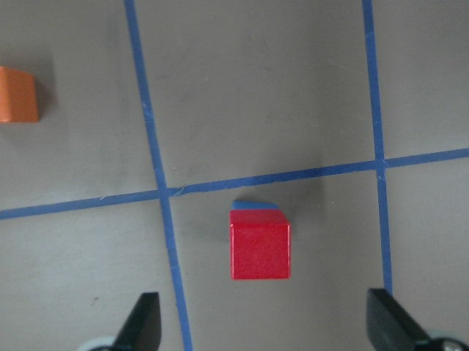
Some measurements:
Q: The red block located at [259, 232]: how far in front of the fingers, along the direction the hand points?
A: approximately 11.6 cm
